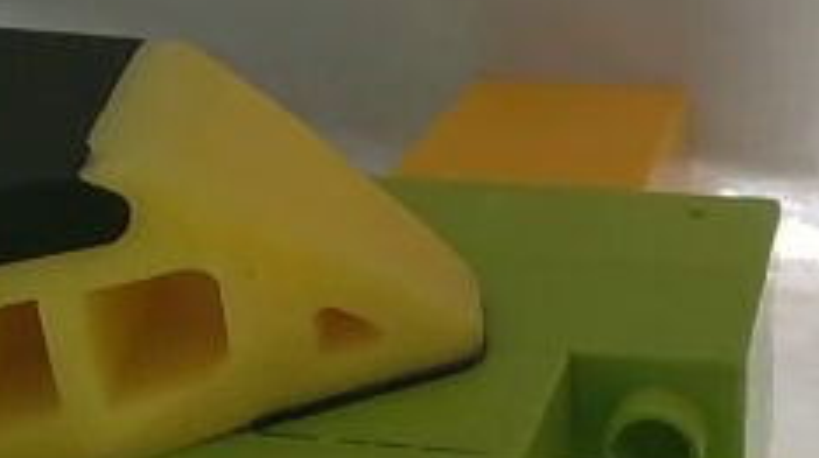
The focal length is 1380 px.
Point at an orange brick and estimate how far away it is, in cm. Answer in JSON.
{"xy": [547, 131], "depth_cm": 18.0}
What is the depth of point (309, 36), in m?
0.200
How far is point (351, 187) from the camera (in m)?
0.122
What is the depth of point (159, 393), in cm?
10.8
